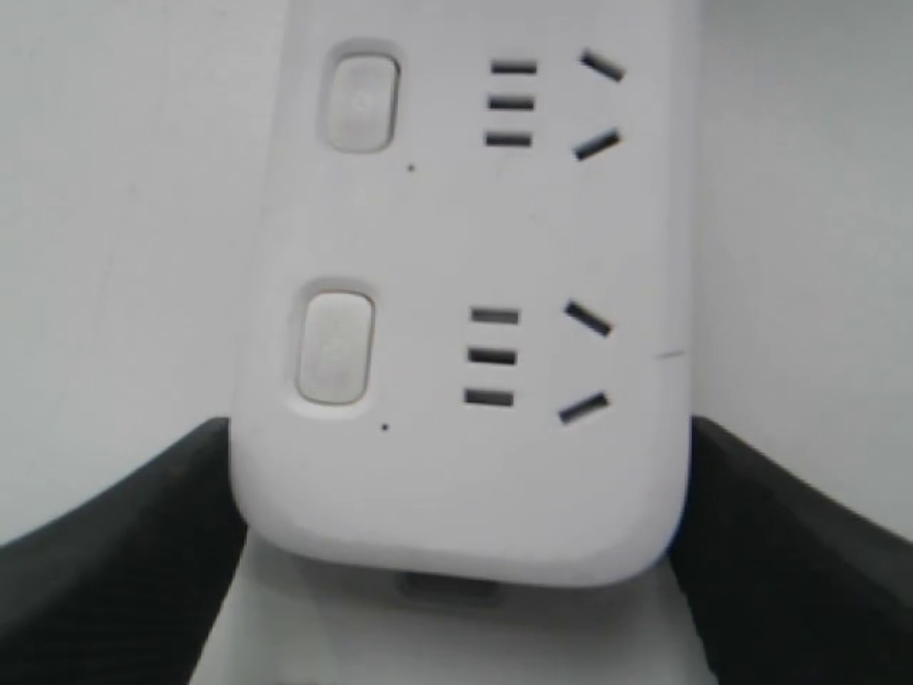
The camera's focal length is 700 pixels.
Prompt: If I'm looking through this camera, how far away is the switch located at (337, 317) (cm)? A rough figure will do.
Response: 11 centimetres or so.

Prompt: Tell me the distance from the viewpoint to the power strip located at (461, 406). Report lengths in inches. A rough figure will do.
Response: Maybe 4 inches.

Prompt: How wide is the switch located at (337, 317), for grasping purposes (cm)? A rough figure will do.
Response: 1 centimetre, roughly.

